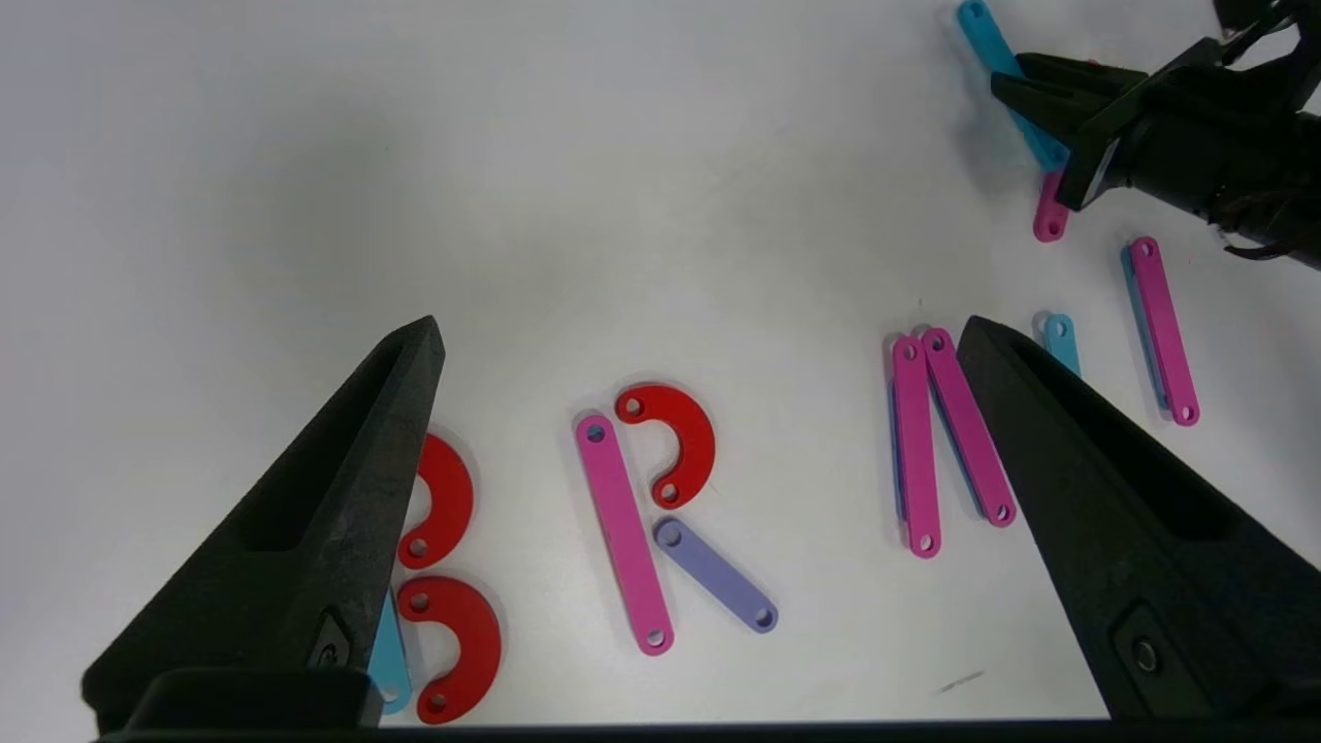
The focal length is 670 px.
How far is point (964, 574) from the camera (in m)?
0.41
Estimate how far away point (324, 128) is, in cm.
33.7
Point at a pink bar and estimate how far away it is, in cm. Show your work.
Position in the image: (599, 445)
Opposite edges: (590, 416), (659, 653)
Apparent span = √((659 - 590)² + (653 - 416)²) = 247 px
True span ≈ 13.2 cm
Distance from the camera = focal length · true span / apparent span = 670 · 13.2 / 247 = 35.8 cm
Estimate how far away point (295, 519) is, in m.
0.08
